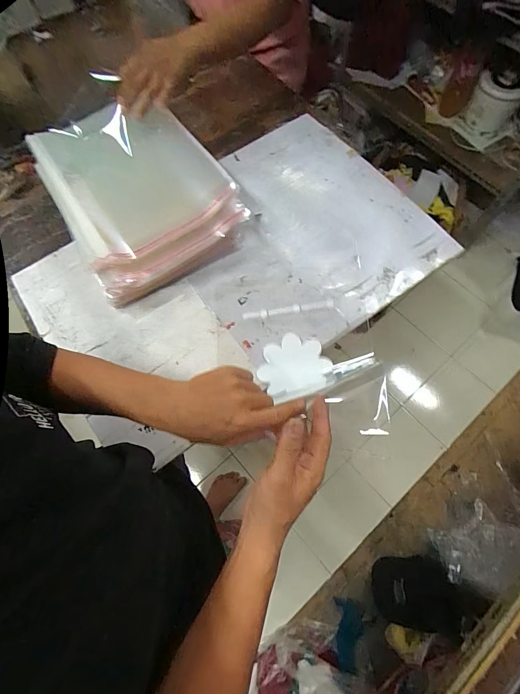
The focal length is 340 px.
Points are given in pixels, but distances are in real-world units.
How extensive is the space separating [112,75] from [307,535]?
1.41m

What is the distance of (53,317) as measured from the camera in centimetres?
62.2

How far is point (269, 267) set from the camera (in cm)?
62.7

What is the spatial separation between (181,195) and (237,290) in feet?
0.72

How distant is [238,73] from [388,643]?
167.0 centimetres

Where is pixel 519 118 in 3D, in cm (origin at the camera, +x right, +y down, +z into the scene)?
(96.3, -84.8, 127.8)

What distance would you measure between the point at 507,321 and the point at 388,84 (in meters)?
1.07

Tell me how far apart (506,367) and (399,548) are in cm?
80.7

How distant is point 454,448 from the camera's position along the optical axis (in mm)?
1264

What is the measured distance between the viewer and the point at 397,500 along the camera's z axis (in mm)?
1177

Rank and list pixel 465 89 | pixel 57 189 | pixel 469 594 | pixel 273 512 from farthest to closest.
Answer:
pixel 465 89, pixel 469 594, pixel 57 189, pixel 273 512

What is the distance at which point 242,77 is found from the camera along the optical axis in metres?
0.90

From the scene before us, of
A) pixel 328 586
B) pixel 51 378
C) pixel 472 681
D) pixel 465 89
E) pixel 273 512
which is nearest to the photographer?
pixel 273 512

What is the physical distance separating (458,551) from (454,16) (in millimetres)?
1790

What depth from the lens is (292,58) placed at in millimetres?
1005

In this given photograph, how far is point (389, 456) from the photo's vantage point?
122.5 cm

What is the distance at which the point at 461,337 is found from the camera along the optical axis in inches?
57.56

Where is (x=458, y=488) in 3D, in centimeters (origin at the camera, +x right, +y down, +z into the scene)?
(69.0, 49.3, 119.9)

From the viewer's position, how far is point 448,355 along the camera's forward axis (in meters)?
1.37

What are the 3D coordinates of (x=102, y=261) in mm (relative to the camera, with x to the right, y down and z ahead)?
(-260, -141, 568)

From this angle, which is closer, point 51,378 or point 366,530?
point 51,378

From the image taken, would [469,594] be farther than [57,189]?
Yes

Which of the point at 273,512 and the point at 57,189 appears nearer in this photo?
the point at 273,512
